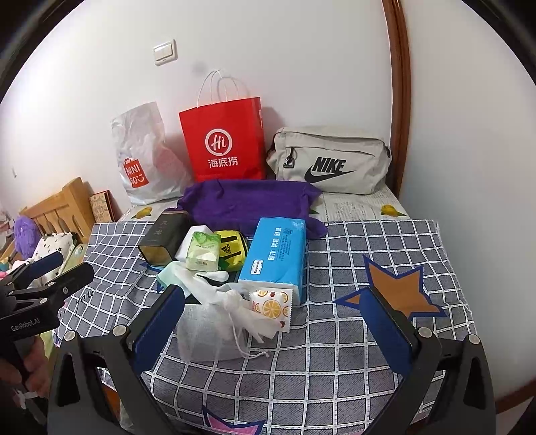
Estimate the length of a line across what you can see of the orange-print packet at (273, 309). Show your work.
True size ≈ 5.7 cm
Edges: (251, 308), (291, 311)
Apparent size = √((291 - 251)² + (311 - 308)²) = 40 px
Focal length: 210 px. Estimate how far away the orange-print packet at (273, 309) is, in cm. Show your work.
Depth = focal length × true size / apparent size = 210 × 5.7 / 40 = 29.9 cm
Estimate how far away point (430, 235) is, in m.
0.376
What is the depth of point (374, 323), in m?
0.085
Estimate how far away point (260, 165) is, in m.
0.608
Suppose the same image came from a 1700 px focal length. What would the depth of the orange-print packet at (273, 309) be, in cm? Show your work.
Depth = focal length × true size / apparent size = 1700 × 5.7 / 40 = 242.2 cm
